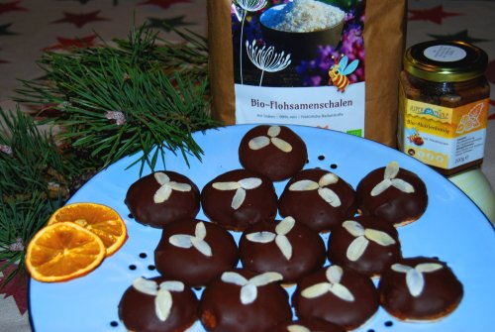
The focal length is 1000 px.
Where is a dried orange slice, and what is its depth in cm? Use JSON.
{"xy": [63, 253], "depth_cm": 62.7}
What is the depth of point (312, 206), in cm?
64.8
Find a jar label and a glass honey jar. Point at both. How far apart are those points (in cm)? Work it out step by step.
Jar label: pixel (444, 132), depth ≈ 70.4 cm
Glass honey jar: pixel (444, 105), depth ≈ 69.2 cm
Difference in the image plane ≈ 1.8 cm
Depth difference = 70.4 − 69.2 = 1.2 cm
Straight-line distance = √(difference in the image plane² + depth difference²) = √(1.8² + 1.2²) = 2.2 cm
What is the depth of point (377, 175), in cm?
66.8
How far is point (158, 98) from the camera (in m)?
0.727
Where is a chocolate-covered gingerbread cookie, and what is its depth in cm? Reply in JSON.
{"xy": [272, 152], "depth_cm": 69.3}
